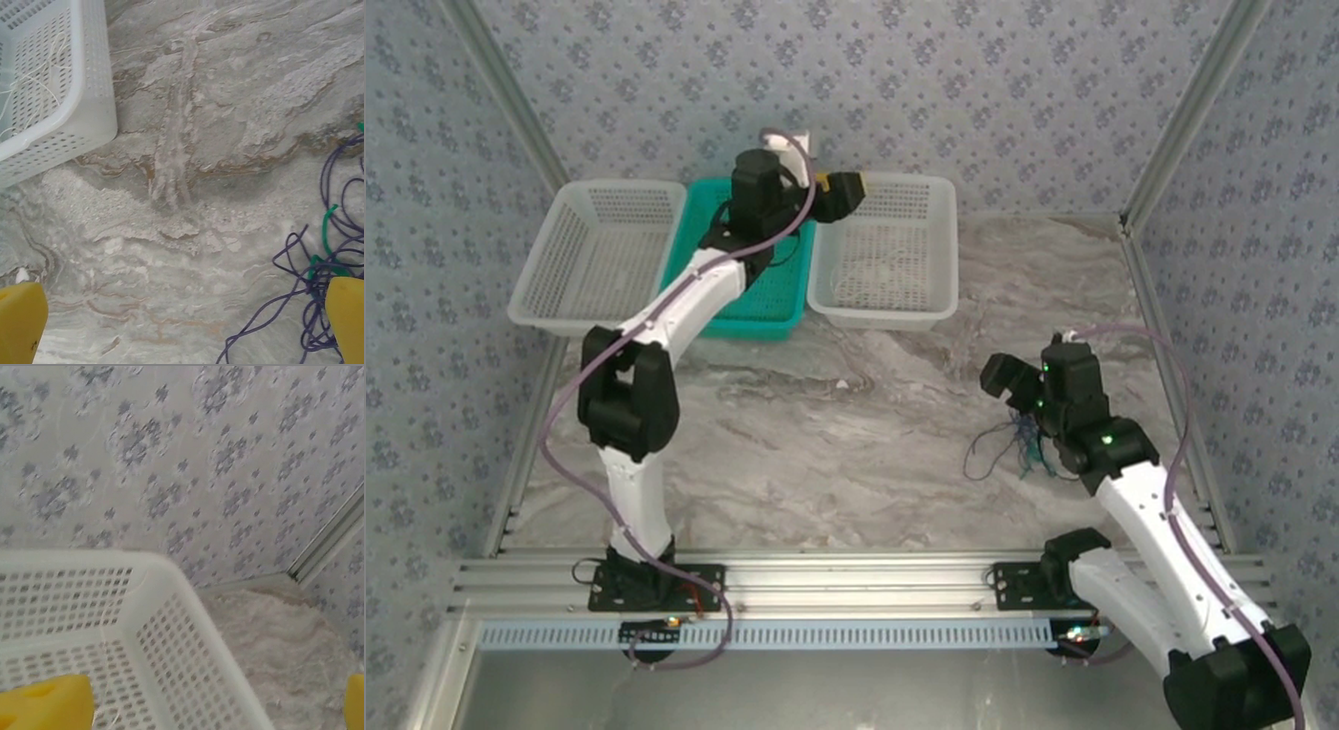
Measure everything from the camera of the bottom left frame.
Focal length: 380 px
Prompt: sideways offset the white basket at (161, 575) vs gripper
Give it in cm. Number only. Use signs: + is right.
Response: -6.1

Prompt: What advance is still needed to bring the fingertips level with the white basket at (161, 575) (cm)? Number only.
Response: 29.7

